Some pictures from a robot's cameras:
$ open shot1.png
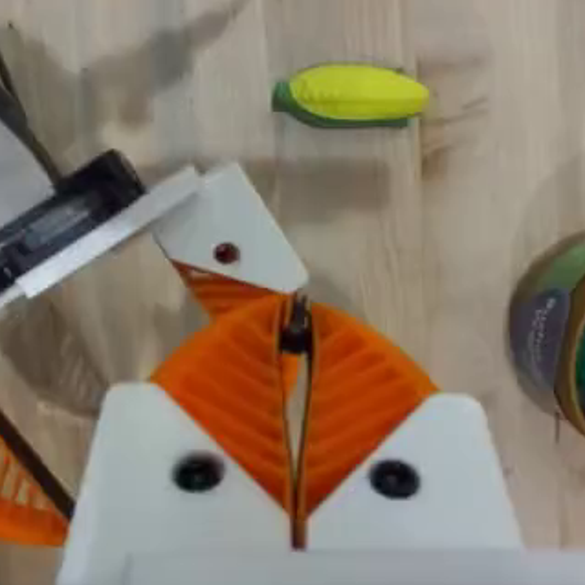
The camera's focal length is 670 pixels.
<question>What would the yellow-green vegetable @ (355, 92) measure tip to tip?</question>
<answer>9.2 centimeters</answer>
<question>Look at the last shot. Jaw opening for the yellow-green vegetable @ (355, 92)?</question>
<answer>3.5 centimeters</answer>
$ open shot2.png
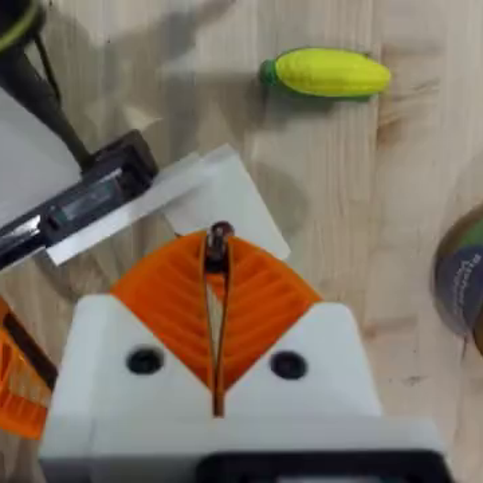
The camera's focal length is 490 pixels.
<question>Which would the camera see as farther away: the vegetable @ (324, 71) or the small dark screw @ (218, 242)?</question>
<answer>the vegetable</answer>
